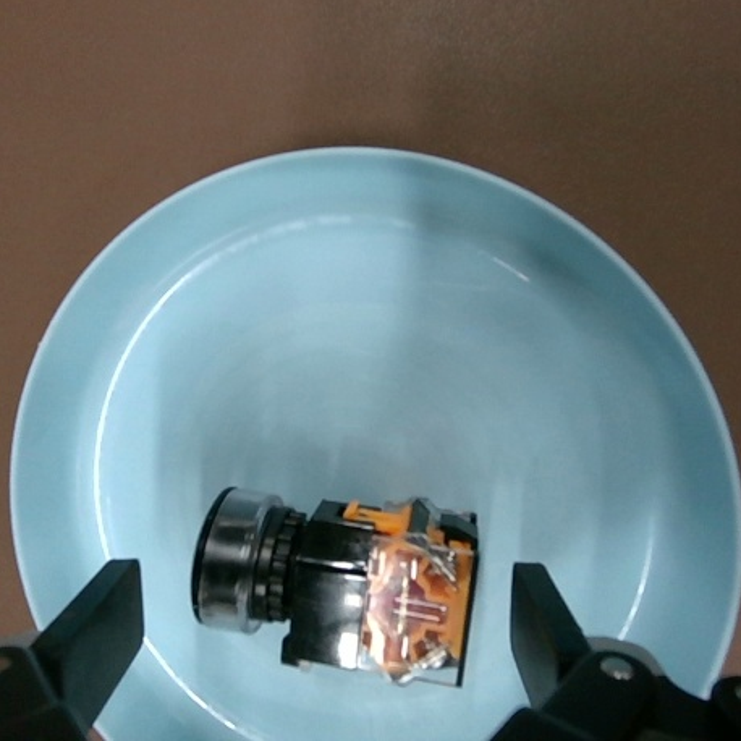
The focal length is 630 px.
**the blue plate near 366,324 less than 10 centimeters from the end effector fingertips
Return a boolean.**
True

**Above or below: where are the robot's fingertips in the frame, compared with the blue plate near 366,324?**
Below

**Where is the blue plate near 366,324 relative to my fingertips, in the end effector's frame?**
Right by 1.0 centimeters, then up by 7.1 centimeters, then forward by 0.8 centimeters

